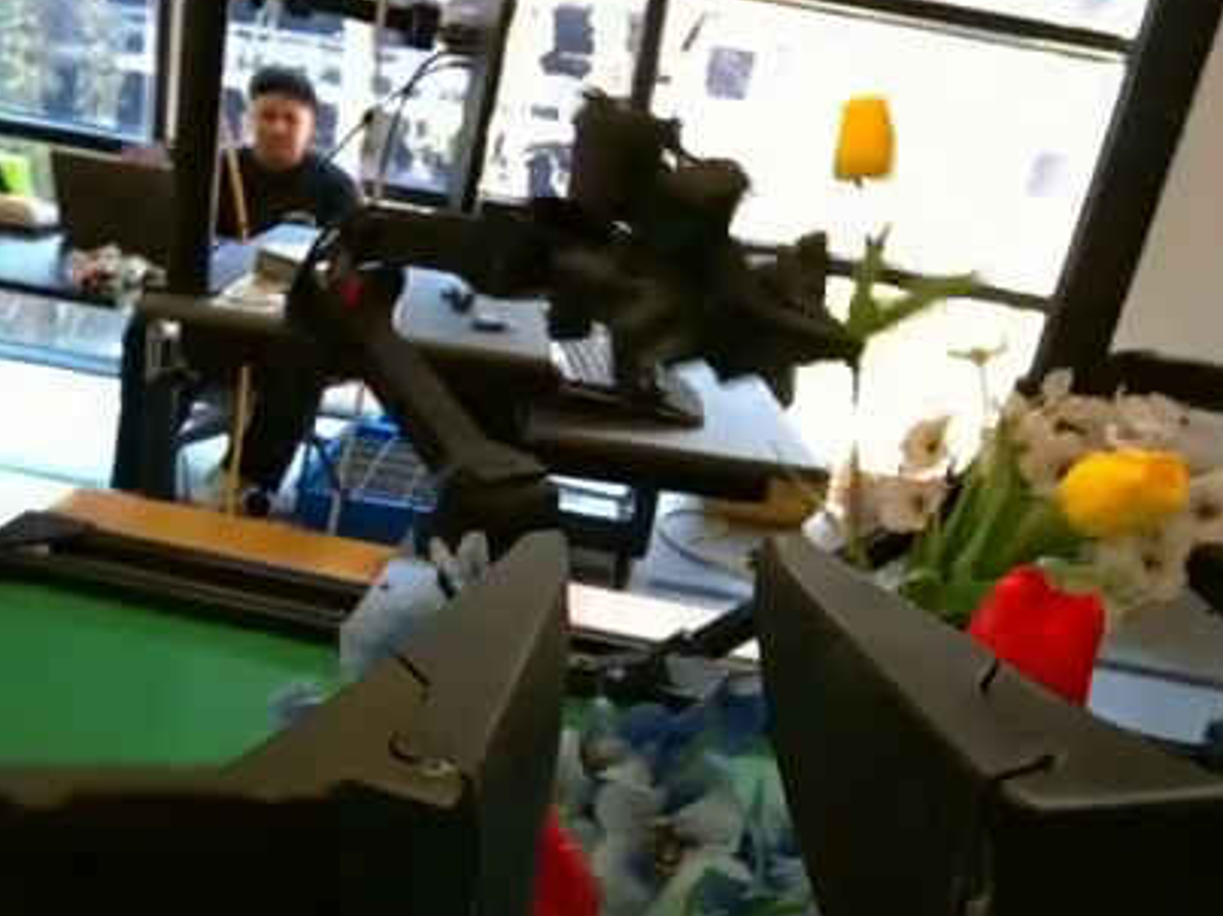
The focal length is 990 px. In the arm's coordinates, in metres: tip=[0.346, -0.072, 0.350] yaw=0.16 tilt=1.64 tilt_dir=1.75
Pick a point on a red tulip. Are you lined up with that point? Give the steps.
Red tulip: at (1039, 626)
Going straight down, the gripper lands: below the image
Error right in the image: about 0.107 m
Error up in the image: about 0.104 m
Image right, in the arm's axes = (cos(yaw), sin(yaw)) = (cos(0.16), sin(0.16)) = (0.987, 0.159)
Image up, in the arm's axes = (-sin(yaw), cos(yaw)) = (-0.159, 0.987)
Move = error right * image right + error up * image up = 0.107 * (0.987, 0.159) + 0.104 * (-0.159, 0.987) = (0.089, 0.120) m
Target = tip + move = (0.346, -0.072) + (0.089, 0.120) = (0.435, 0.048) m
Length of the move = sqrt(0.089^2 + 0.120^2) = 0.149 m
Lined up (within 0.02 m)? 0.149 >= 0.02, so no
